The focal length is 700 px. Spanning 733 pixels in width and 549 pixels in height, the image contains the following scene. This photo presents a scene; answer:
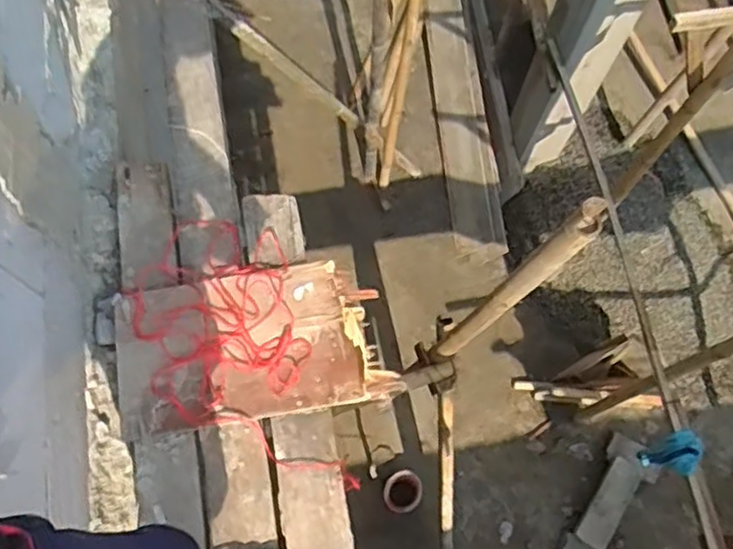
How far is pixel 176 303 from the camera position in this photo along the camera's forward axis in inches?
52.10

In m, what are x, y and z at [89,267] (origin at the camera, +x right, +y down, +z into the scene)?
(-0.540, -0.014, 1.365)

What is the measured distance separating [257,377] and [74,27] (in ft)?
2.975

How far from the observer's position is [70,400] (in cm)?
120.3

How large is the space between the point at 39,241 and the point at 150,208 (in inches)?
10.59

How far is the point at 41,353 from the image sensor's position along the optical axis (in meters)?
1.115

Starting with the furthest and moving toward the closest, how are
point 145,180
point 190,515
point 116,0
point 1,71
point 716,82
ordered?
point 716,82 > point 116,0 > point 145,180 > point 190,515 > point 1,71

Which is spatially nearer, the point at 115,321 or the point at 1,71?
the point at 1,71

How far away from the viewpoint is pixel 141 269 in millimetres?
1354

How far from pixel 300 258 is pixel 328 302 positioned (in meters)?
0.113

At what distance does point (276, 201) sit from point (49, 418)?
57.8 centimetres

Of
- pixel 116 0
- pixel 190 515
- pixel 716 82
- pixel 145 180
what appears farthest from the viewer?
pixel 716 82

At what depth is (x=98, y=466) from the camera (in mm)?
1270

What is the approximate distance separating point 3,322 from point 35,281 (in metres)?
0.133

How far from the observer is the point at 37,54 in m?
1.262

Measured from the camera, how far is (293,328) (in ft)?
4.291

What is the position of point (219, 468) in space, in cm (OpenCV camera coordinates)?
(-26.1, 34.6, 124.3)

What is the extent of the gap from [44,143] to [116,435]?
54.5 cm

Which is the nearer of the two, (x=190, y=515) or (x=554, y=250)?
(x=190, y=515)

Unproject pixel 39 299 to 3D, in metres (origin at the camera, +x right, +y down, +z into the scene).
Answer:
(-0.531, 0.040, 1.135)

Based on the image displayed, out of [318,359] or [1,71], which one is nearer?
[1,71]

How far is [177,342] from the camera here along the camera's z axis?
1295mm

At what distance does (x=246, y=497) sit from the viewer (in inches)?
48.28
